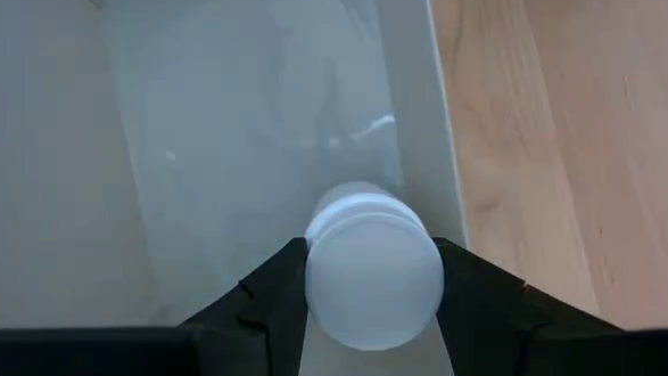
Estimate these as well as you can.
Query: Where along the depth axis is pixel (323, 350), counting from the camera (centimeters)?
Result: 14 centimeters
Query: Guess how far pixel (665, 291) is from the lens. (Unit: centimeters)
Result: 18 centimeters
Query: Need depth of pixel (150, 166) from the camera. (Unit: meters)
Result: 0.16 meters
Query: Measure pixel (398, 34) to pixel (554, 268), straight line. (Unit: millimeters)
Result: 132 millimeters
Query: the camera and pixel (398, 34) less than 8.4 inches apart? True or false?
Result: True
